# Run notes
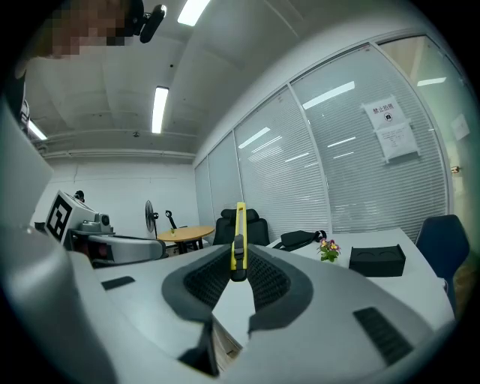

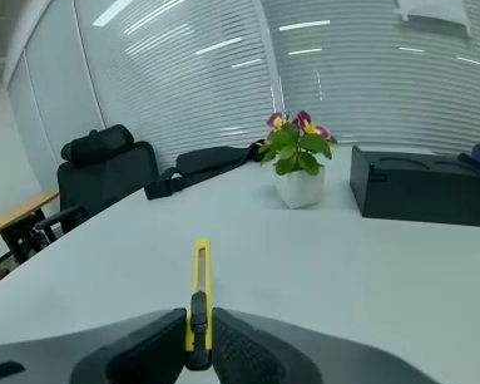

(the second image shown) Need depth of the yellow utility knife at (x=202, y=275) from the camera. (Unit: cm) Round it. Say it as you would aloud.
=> twelve centimetres
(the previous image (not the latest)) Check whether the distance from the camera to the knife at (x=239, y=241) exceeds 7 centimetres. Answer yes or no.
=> yes
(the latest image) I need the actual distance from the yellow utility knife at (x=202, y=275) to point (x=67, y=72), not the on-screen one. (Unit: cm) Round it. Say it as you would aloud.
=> one hundred seventy-eight centimetres
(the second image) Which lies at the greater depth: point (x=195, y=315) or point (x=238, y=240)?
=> point (x=238, y=240)
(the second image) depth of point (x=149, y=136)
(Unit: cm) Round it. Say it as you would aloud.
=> ninety-nine centimetres
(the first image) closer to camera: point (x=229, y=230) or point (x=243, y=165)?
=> point (x=229, y=230)
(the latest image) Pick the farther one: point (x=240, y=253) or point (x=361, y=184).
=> point (x=361, y=184)
